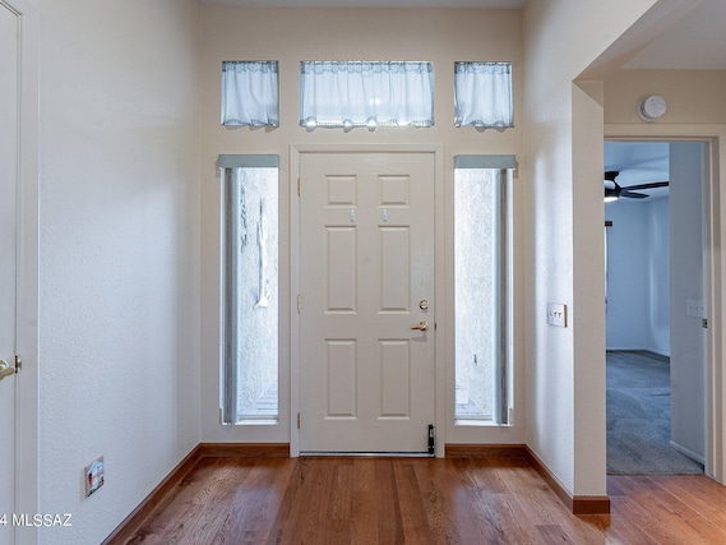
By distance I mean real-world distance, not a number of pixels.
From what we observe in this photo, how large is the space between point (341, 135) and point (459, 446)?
7.70ft

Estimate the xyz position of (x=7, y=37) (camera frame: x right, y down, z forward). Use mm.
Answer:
(-1174, -775, 1322)

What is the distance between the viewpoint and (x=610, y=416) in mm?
3603

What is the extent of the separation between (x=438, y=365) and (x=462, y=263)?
75cm

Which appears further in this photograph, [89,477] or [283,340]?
[283,340]

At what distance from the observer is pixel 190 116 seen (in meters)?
2.69

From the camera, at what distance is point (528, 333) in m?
2.72

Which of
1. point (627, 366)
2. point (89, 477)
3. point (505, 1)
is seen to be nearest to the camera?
point (89, 477)

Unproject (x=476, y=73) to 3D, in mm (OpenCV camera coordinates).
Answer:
(820, -1435, 2837)

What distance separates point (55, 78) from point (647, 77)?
10.6 feet

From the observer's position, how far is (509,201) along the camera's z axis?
283 cm

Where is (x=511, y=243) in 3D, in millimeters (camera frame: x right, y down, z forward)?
(1066, -212, 2828)

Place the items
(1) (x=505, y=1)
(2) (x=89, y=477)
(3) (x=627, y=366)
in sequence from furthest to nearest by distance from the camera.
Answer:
1. (3) (x=627, y=366)
2. (1) (x=505, y=1)
3. (2) (x=89, y=477)

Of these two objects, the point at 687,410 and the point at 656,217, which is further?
the point at 656,217

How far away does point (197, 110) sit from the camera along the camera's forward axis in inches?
110

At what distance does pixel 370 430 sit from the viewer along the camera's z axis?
2783 millimetres

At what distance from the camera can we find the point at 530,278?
2698mm

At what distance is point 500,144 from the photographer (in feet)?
9.26

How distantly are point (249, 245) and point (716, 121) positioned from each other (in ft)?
10.5

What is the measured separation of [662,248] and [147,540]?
7788 millimetres

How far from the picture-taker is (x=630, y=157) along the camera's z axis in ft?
15.3

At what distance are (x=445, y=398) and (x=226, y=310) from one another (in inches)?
66.2
